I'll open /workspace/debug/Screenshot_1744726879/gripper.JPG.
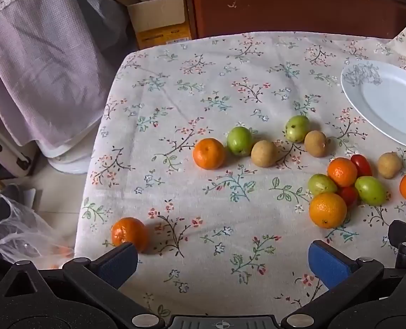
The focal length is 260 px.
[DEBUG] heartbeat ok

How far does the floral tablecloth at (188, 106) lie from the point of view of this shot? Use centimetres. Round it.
35 cm.
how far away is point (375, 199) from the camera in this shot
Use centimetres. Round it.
22 cm.
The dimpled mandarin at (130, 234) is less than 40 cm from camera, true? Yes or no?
Yes.
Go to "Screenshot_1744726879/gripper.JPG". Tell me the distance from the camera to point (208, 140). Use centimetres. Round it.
27 cm.
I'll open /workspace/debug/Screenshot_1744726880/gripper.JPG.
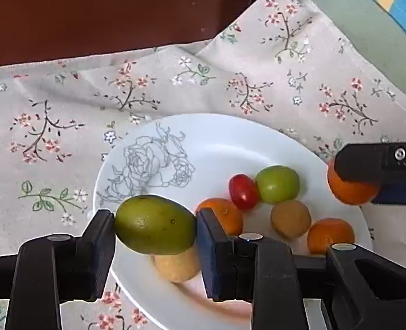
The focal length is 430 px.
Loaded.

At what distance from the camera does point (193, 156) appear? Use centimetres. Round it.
33 cm.
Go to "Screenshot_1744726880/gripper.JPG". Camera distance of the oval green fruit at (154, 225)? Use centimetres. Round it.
14 cm.
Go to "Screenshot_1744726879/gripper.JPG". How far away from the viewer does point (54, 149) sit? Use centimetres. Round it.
60 cm.
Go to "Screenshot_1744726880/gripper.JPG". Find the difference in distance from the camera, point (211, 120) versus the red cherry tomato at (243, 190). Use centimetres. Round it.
5 cm.
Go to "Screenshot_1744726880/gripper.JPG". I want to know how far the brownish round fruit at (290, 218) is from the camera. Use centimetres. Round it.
29 cm.
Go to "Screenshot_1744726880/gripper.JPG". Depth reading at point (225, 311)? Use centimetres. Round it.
25 cm.
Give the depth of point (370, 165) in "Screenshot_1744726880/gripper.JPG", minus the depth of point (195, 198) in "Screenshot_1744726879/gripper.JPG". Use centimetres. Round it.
-7 cm.
